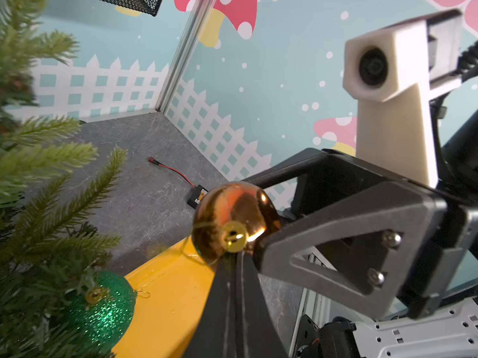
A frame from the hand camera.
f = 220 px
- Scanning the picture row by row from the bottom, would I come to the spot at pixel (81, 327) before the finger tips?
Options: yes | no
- yes
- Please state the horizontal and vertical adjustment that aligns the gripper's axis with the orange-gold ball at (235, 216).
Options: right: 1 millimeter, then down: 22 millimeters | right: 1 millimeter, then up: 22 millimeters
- right: 1 millimeter, then up: 22 millimeters
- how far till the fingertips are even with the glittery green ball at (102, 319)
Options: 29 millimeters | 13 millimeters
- 29 millimeters
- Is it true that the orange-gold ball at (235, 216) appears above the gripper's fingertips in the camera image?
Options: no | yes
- yes
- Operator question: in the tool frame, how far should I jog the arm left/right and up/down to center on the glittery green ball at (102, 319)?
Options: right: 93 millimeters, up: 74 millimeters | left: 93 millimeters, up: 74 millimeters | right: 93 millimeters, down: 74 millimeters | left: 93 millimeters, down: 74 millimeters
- left: 93 millimeters, down: 74 millimeters
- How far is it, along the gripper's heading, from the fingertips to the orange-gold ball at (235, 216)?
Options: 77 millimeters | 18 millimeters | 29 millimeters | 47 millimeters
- 18 millimeters
